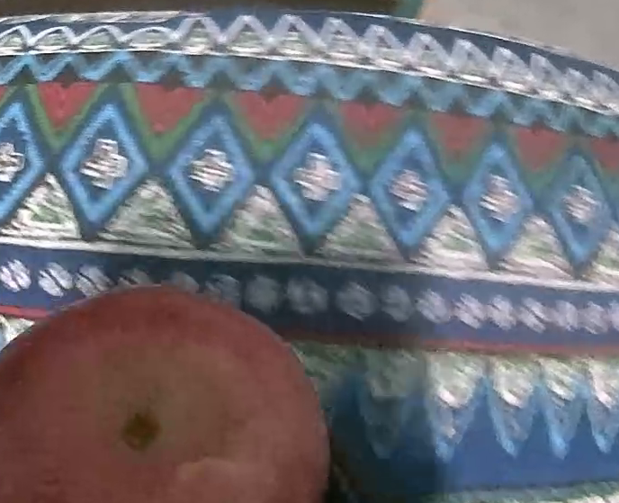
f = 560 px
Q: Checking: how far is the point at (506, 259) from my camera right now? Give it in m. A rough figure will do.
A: 0.20 meters or so.
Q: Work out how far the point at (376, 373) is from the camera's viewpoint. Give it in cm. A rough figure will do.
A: 18 centimeters.
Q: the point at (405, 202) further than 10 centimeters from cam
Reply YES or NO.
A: YES
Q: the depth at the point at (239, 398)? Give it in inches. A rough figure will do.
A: Close to 3 inches.
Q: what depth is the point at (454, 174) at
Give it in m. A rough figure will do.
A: Its depth is about 0.20 meters.
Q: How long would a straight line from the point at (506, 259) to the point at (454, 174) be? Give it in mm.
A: The distance is about 36 millimeters.
